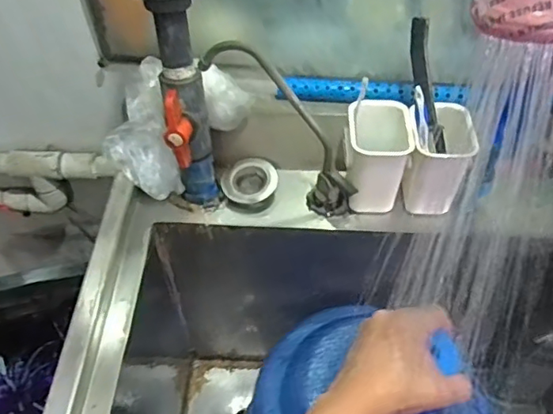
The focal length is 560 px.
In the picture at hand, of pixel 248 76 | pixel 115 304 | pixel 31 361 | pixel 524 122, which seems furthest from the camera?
pixel 31 361

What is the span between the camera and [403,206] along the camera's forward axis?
0.713 m

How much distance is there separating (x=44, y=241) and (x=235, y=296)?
1.243ft

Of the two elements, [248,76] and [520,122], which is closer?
[520,122]

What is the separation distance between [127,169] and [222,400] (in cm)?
45.5

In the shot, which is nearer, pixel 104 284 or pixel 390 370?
pixel 390 370

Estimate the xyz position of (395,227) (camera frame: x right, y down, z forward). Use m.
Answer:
(0.156, 0.027, 0.721)

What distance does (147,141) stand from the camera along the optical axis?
697 millimetres

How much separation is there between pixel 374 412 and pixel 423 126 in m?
0.329

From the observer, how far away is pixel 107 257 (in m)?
0.635

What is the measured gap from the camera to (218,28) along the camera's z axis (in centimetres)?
74.3

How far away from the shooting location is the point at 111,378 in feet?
1.837

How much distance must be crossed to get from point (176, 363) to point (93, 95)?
48.8cm

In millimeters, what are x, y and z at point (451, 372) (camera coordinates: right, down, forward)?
(145, 137, 448)

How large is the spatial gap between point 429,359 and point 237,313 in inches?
24.30

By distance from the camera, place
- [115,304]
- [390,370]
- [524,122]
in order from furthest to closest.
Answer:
1. [524,122]
2. [115,304]
3. [390,370]

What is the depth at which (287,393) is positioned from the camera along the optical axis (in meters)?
0.537

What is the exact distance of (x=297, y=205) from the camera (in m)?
0.717

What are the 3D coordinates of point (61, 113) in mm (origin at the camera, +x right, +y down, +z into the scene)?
(-316, -137, 849)

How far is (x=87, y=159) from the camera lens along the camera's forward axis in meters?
0.875

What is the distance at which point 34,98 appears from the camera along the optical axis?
84.0 centimetres

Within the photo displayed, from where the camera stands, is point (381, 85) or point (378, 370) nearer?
point (378, 370)

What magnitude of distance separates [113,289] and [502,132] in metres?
0.500
